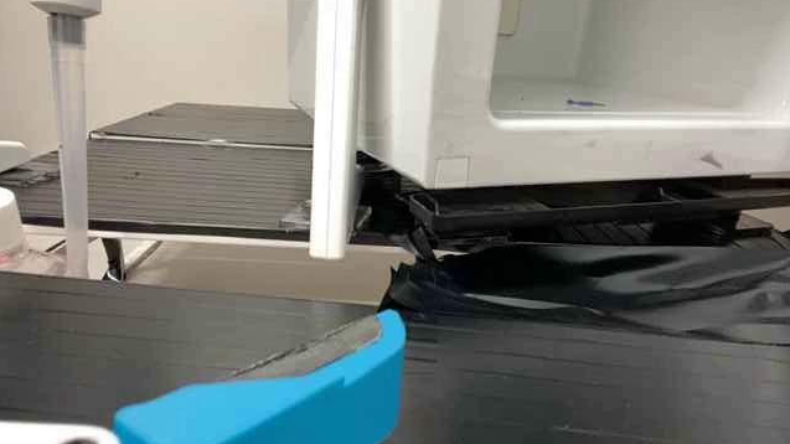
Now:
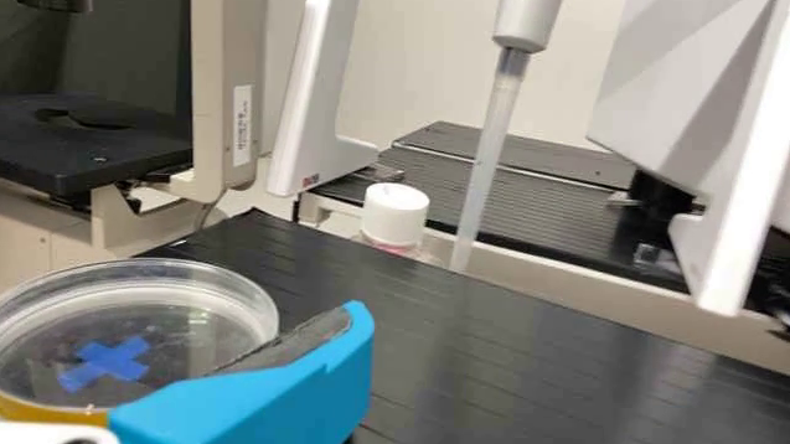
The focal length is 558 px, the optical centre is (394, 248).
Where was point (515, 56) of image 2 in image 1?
[64, 22]
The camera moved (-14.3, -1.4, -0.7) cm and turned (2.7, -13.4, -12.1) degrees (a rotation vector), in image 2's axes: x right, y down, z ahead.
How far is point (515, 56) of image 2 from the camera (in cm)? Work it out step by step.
Match in image 1: (64, 22)
Lens distortion: small
Corrected for the turn = (64, 22) rotated by (-2.7, 13.4, 12.1) degrees = (269, 27)
Disparity in x = 269 - 515 = -246 px
Pixels from centre = 269 - 394 = -125 px
Depth = (focal length · move right - pixels from centre · move ahead) / disparity = (558 · (-14.3) - (-125) · (-0.7)) / (-246) = (-7979.4 - 87.5) / (-246) = -8066.9 / (-246) = 32.8 cm
